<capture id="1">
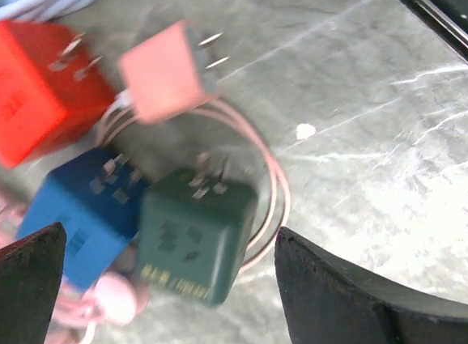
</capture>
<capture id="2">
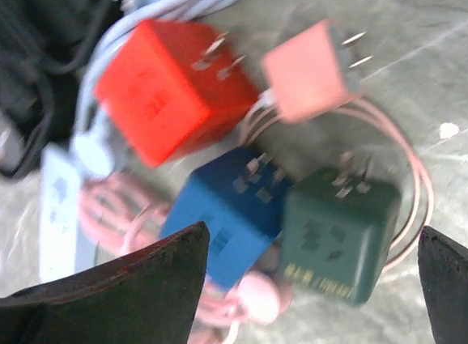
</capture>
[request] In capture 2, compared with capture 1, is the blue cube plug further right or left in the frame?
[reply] right
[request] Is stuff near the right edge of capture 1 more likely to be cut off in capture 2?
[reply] yes
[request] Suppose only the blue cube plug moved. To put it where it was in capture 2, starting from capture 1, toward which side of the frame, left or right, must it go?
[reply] right
